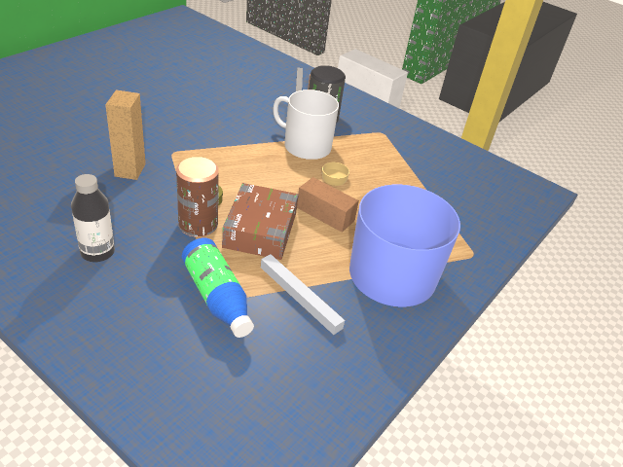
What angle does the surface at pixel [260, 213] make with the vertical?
90 degrees
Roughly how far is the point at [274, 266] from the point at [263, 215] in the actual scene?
9.6 centimetres
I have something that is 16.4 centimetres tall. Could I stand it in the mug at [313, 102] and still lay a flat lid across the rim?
No
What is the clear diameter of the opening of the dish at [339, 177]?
5.0 centimetres
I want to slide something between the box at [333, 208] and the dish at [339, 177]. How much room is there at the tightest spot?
5.6 centimetres
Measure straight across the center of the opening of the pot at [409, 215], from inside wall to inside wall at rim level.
15.1 centimetres
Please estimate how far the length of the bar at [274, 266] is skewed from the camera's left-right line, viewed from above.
48 degrees
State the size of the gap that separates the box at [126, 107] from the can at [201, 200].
13.5 centimetres
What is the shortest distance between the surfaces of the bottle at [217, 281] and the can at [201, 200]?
5.5 centimetres
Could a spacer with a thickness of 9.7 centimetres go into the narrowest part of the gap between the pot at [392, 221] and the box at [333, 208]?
No
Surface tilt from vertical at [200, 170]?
90 degrees
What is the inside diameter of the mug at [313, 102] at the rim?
9.6 centimetres
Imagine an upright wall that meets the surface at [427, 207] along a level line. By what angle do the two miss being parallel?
2 degrees
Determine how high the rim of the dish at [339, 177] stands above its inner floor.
1.5 centimetres
